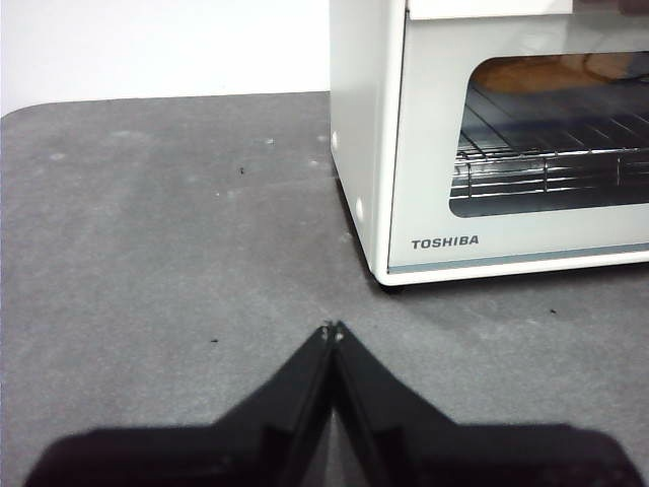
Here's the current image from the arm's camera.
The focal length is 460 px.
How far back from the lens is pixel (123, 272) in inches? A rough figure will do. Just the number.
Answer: 13
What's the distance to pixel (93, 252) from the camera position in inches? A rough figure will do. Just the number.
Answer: 14
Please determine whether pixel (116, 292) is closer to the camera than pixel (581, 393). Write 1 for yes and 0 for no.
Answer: 0
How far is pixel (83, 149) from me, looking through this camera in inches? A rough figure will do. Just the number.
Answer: 21
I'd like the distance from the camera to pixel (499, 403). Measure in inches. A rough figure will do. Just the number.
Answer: 9
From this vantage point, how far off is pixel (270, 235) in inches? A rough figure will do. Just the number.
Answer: 15
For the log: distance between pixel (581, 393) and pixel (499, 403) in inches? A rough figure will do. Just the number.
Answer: 2
